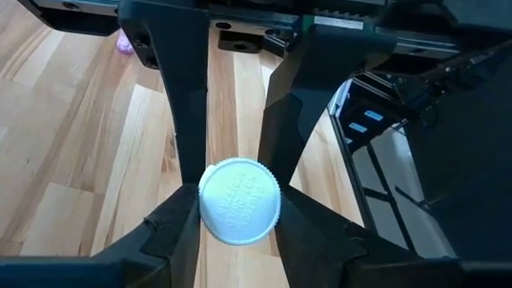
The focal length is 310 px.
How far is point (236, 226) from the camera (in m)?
0.090
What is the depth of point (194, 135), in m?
0.109
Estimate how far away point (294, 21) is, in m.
0.120
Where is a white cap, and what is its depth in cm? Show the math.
Position in the image: (240, 196)
Edges: (237, 157), (242, 244)
Span in pixels = √((242 - 237)² + (244 - 157)²) = 87 px
Physical span ≈ 2.5 cm
Distance from the camera = focal length · physical span / span in pixels = 310 · 2.5 / 87 = 8.9 cm
